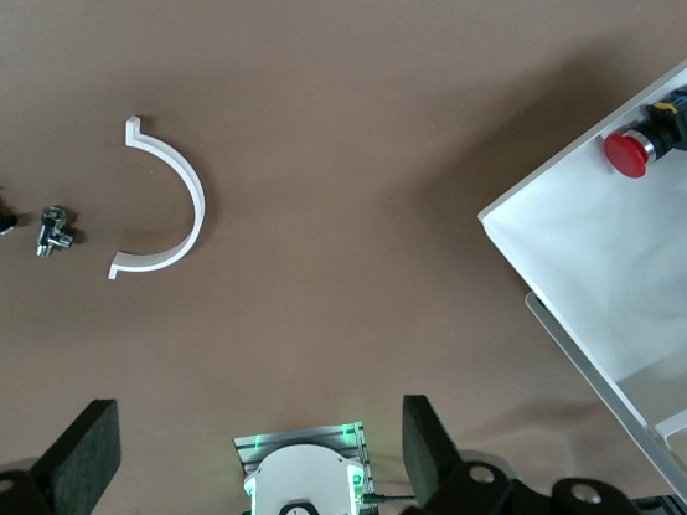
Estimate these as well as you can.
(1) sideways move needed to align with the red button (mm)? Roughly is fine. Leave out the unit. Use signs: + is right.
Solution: +281
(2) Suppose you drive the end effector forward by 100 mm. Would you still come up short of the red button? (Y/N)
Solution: Y.
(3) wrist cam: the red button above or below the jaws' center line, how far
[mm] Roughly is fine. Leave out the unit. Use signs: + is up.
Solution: +100
